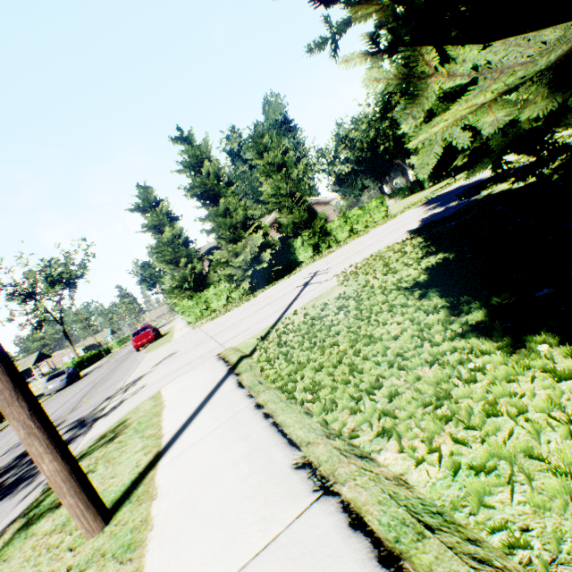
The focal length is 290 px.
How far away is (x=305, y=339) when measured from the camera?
4.83 meters

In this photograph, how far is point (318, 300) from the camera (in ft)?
24.0

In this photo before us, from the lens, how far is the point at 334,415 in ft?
7.88

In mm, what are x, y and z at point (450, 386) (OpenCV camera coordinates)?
(1199, 731, 2080)

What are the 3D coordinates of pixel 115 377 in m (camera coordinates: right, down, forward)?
(-7.97, 4.29, 13.38)

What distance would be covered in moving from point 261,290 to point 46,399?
19815mm

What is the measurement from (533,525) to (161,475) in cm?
287

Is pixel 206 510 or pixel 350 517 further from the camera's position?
pixel 206 510

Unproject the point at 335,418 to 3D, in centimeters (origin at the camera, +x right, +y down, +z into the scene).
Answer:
(42, 111, 240)

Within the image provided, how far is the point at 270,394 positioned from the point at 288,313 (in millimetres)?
4509

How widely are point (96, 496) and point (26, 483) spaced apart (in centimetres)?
403

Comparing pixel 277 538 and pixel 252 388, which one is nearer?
pixel 277 538

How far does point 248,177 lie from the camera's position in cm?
6988

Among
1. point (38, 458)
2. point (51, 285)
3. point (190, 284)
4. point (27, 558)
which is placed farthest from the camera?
point (51, 285)

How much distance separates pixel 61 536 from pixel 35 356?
82.5m

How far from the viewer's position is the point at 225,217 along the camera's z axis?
64.5 ft

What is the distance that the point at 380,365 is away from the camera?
287 centimetres

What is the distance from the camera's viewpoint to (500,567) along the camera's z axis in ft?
3.47

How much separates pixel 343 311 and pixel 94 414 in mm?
7188

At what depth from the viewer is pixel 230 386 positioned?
420cm

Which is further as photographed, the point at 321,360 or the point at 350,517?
the point at 321,360

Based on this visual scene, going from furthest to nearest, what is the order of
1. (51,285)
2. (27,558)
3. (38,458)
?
(51,285)
(27,558)
(38,458)

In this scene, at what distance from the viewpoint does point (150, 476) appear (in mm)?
2840
